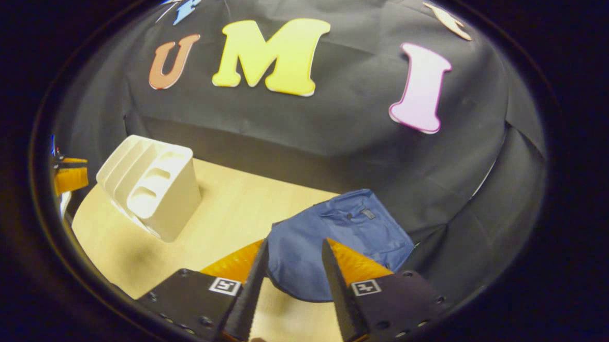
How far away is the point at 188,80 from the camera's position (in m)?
0.469

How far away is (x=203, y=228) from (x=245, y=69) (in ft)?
1.908

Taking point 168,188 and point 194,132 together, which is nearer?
point 168,188

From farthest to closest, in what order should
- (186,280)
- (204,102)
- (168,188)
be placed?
(204,102), (168,188), (186,280)

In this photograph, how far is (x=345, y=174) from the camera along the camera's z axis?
1.855ft

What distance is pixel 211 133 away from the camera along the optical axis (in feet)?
1.819

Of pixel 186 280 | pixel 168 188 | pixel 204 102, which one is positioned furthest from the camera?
pixel 204 102

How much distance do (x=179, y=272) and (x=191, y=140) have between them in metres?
0.707

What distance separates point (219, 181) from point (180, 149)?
0.235 m

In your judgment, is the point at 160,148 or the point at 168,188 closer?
the point at 168,188

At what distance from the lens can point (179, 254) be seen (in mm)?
299

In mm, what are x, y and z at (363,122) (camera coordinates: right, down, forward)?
(174, -161, 462)

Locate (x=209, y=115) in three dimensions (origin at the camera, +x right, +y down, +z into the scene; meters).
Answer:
(-0.355, -0.249, 0.551)

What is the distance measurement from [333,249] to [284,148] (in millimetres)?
452

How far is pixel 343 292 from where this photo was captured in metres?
0.064

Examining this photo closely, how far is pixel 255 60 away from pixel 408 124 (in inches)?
20.81

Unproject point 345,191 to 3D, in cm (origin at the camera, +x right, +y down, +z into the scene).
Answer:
(15.4, 8.5, 62.4)

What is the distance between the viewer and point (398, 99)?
40.8 cm

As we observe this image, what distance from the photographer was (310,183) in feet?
2.068

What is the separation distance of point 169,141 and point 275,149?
1.719ft

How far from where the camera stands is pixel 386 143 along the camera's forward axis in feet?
1.558

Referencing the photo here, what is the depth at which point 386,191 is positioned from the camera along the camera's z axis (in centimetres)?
56.8

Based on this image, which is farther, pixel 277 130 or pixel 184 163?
pixel 277 130
